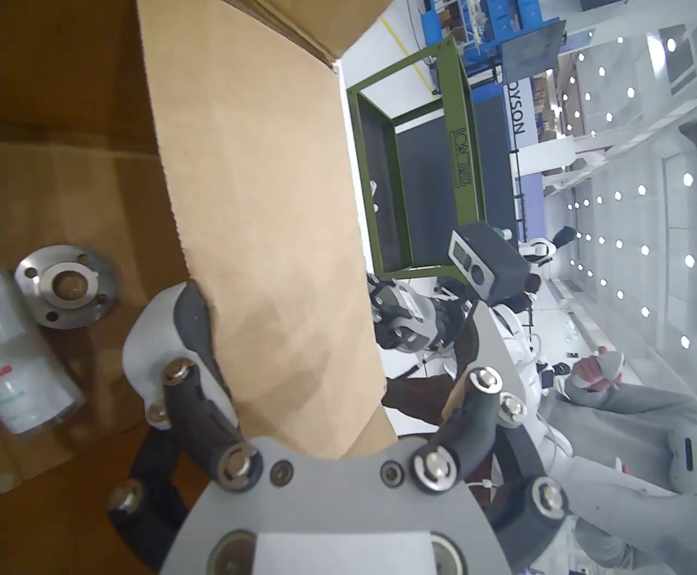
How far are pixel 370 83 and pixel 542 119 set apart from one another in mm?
5363

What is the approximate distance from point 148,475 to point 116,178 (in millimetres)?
222

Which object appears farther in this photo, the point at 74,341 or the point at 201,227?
the point at 74,341

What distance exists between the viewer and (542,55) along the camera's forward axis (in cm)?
352.8

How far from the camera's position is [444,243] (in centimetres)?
127.4

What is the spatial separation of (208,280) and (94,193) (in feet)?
0.52

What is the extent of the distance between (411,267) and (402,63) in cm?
76.8

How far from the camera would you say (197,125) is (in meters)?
0.11

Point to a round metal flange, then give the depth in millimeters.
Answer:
(66,285), 161 millimeters

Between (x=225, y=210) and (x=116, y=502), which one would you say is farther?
(x=225, y=210)

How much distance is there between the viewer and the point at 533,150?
4383mm

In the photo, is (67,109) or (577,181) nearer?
(67,109)

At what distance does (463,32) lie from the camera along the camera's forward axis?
3.70m

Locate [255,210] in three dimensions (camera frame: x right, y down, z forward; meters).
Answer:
(-0.040, -0.039, 0.124)

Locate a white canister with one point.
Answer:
(27, 375)

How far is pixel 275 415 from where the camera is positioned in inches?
5.22

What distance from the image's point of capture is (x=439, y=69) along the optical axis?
2.319 ft

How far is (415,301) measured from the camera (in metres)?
0.27

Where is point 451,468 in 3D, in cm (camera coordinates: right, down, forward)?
(2.5, 4.0, 5.7)
